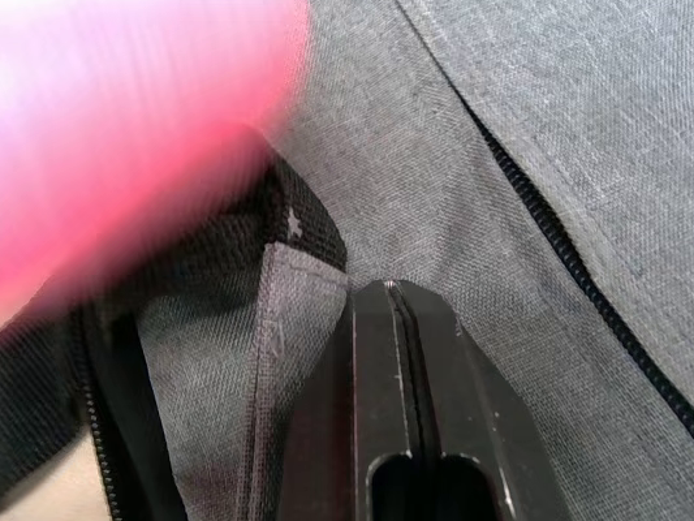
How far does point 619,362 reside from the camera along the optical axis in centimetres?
8.5

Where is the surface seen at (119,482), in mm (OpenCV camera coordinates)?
(-41, 39, 91)

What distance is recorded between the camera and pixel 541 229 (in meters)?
0.09

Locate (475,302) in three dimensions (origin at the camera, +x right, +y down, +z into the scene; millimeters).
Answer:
(24, 8, 94)

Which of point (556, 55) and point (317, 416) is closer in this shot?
point (317, 416)

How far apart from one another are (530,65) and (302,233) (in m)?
0.06

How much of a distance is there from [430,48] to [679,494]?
93 mm

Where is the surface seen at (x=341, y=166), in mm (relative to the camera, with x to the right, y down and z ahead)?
(-1, -20, 107)

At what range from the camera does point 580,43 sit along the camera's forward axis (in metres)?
0.10

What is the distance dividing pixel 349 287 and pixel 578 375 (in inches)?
1.67

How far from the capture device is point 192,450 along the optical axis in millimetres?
98

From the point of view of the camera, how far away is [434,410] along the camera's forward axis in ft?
0.21

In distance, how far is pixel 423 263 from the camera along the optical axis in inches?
3.90

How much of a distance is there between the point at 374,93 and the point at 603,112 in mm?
45

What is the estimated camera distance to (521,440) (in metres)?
0.06

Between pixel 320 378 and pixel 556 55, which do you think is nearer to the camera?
pixel 320 378

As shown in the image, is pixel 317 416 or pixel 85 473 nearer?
pixel 317 416

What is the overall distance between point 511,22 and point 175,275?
8.6 cm

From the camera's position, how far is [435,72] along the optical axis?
0.351 ft

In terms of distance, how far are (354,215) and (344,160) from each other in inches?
0.48

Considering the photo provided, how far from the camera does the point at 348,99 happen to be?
0.11m
